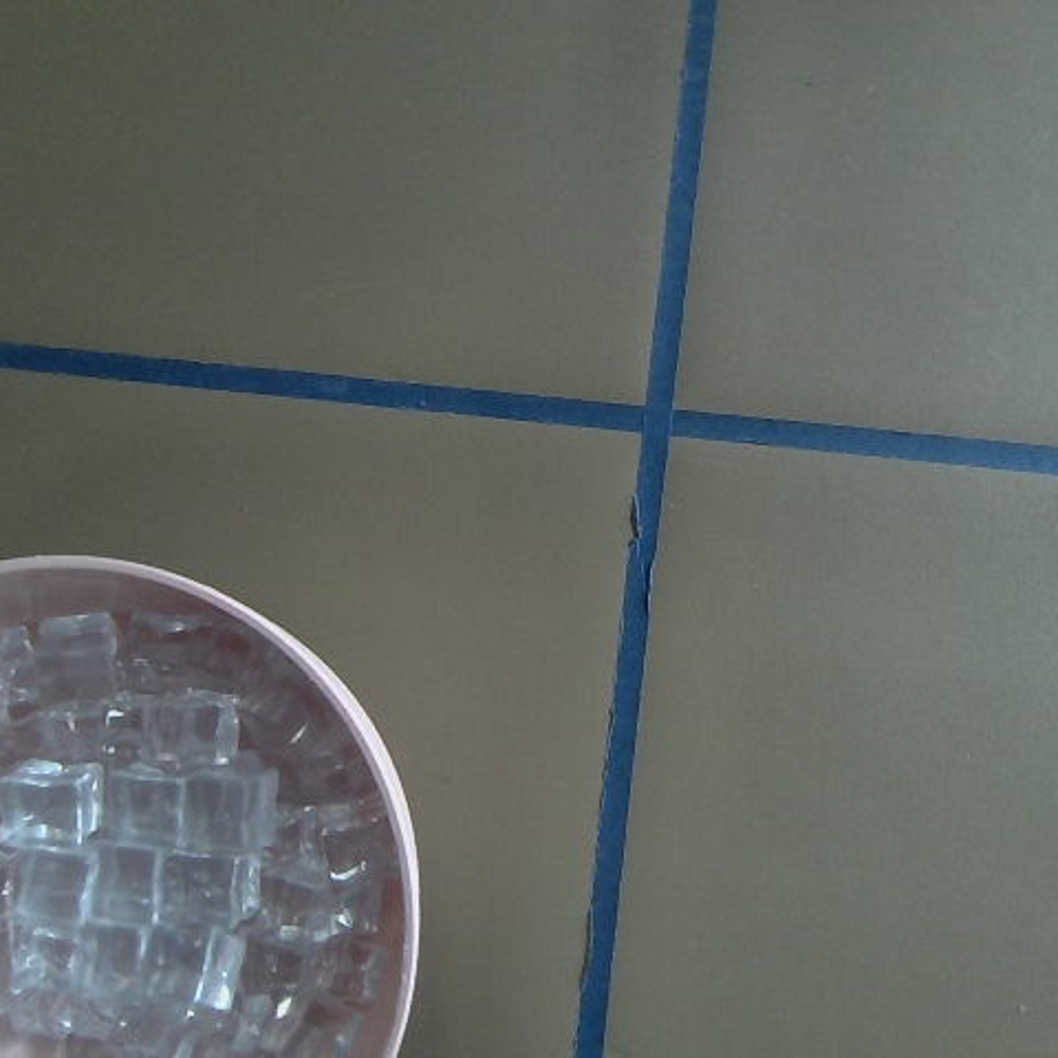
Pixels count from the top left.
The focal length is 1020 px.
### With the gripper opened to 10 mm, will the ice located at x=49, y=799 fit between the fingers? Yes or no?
No.

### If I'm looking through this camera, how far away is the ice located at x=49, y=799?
317 mm.

